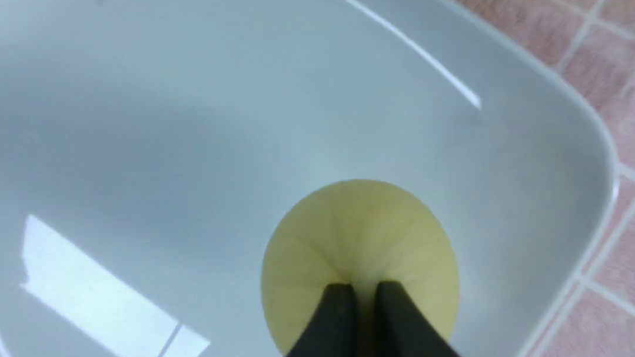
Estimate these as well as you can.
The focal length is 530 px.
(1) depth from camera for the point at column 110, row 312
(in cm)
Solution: 22.1cm
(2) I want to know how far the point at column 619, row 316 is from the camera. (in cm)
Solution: 18.7cm
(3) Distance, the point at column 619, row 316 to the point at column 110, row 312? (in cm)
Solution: 19.5cm
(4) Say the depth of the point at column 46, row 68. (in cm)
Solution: 22.6cm
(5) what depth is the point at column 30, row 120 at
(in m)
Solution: 0.230m
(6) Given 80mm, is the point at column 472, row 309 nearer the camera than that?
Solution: No
